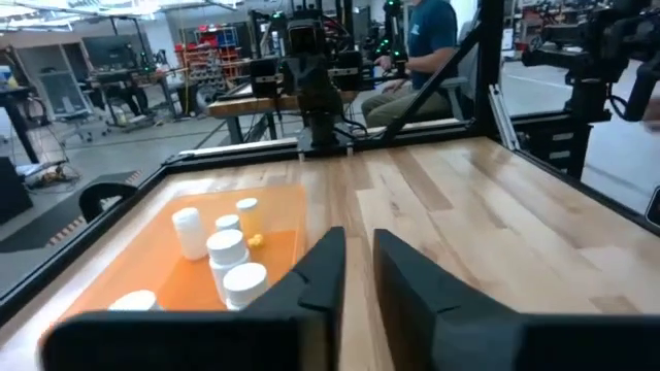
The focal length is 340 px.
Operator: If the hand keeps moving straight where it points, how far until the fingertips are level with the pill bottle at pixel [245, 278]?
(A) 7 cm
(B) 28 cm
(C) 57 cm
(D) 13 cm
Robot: D
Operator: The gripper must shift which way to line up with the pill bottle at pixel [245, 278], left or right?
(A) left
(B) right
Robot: A
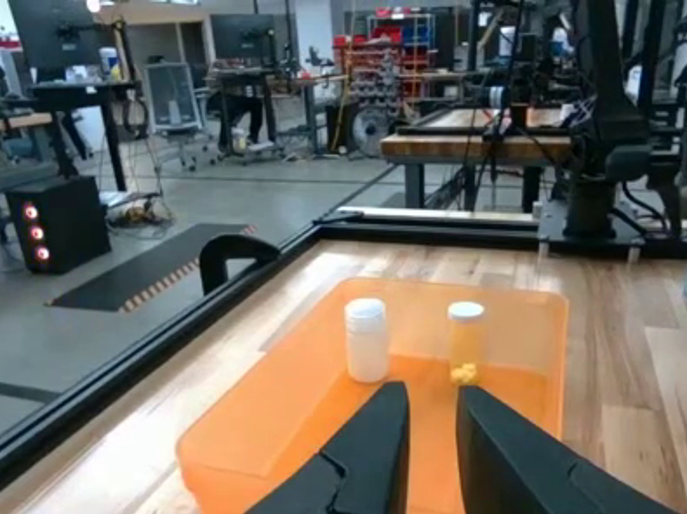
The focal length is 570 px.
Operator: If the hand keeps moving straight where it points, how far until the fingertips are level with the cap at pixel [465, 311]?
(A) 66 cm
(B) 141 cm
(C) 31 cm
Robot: C
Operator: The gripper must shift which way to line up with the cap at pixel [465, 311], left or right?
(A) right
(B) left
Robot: A
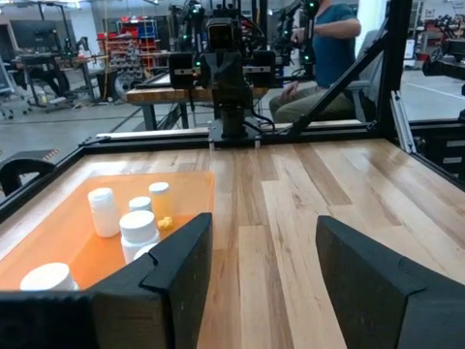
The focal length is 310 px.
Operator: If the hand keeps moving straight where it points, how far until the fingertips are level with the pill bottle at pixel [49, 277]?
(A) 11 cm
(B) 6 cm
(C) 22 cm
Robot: A
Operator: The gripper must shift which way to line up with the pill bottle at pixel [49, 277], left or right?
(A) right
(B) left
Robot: B
